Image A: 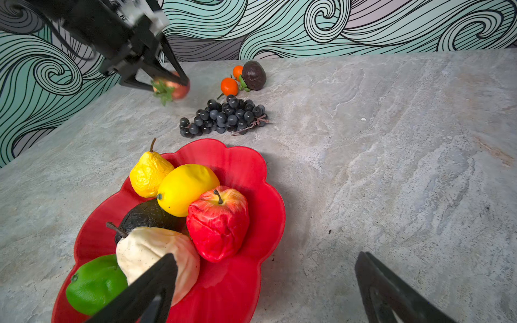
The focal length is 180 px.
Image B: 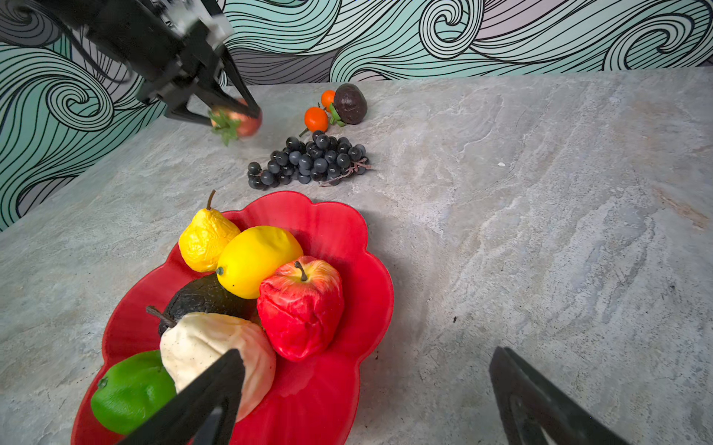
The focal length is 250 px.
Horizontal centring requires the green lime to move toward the right.
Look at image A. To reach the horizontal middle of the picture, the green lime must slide right.
